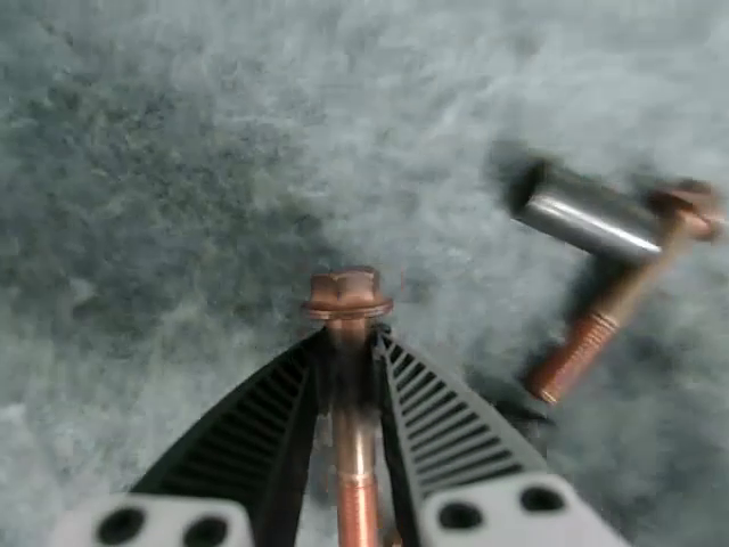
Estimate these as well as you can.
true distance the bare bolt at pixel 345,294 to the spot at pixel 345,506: 2 inches
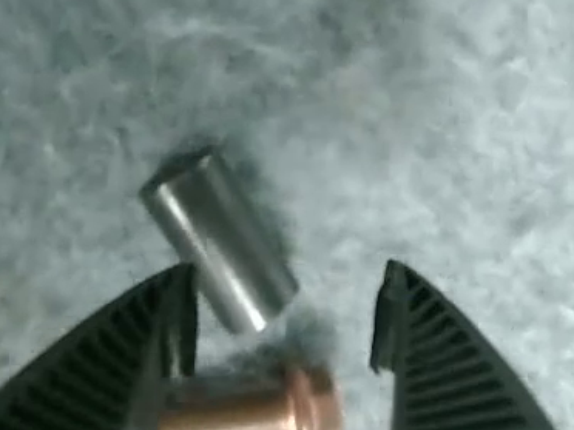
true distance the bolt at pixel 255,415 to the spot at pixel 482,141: 3 inches
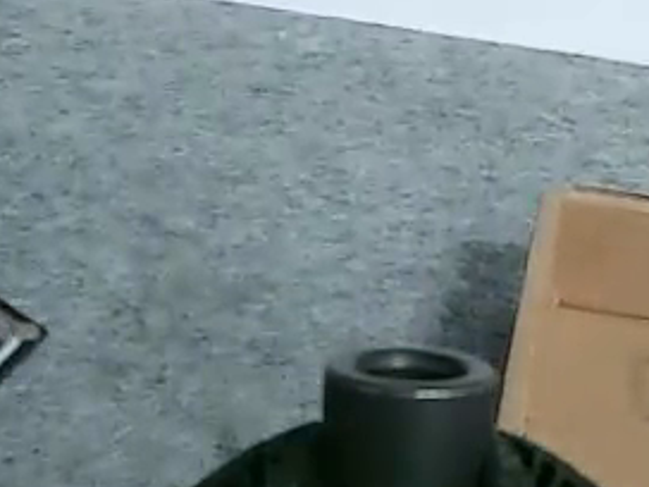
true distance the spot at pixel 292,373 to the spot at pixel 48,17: 9 inches
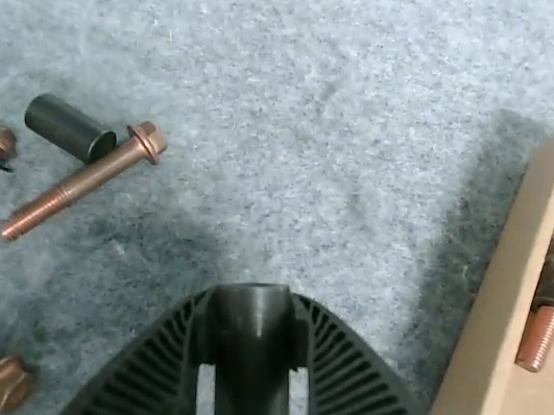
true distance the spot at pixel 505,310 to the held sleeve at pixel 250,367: 4 inches
